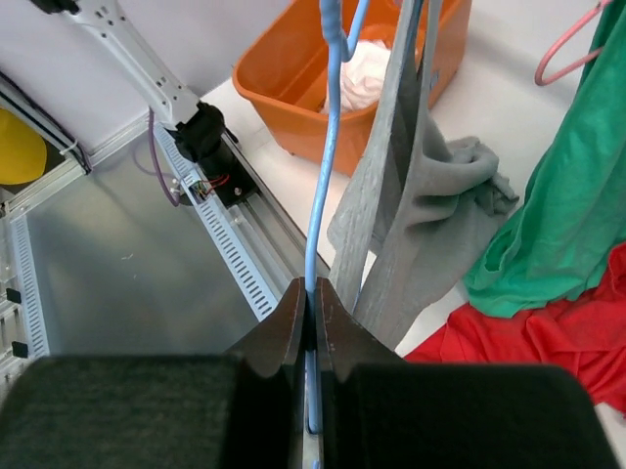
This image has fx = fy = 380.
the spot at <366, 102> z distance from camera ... 64 centimeters.
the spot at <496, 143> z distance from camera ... 60 centimeters.
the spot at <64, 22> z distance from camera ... 69 centimeters.
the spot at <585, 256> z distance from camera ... 39 centimeters.
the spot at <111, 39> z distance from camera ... 48 centimeters.
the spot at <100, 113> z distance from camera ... 84 centimeters.
